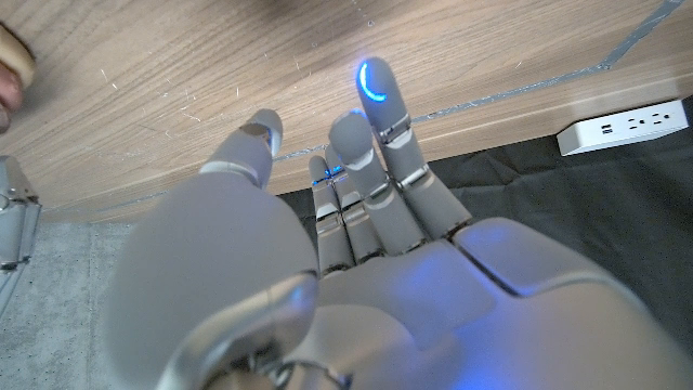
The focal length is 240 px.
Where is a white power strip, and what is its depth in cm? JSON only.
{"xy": [602, 133], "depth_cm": 41.8}
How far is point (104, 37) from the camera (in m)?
0.158
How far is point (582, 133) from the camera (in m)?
0.425
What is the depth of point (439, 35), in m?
0.195
